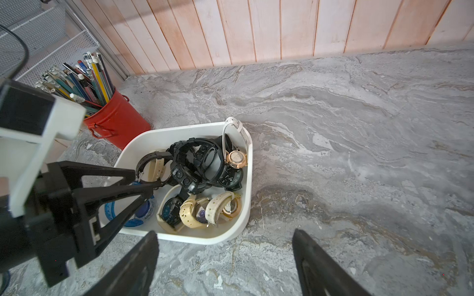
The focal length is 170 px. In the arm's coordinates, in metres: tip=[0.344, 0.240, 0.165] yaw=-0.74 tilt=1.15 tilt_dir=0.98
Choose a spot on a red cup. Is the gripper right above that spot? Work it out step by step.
Red cup: pixel (117, 122)
Where the gripper would land: (266, 264)
Offset right in the picture ≈ -0.268 m
Offset up in the picture ≈ 0.232 m
Picture right, in the arm's axes = (cos(yaw), sin(yaw)) = (cos(-0.74), sin(-0.74)) = (0.738, -0.674)
Picture up, in the arm's axes = (-sin(yaw), cos(yaw)) = (0.674, 0.738)
Move = offset right × picture right + offset up × picture up = -0.268 × (0.738, -0.674) + 0.232 × (0.674, 0.738) = (-0.041, 0.352) m
New position = tip + move = (0.344, 0.240) + (-0.041, 0.352) = (0.303, 0.592) m
Distance to move = √((-0.041)² + 0.352²) = 0.354 m
Lined up (within 0.02 m)? 0.354 ≥ 0.02, so no
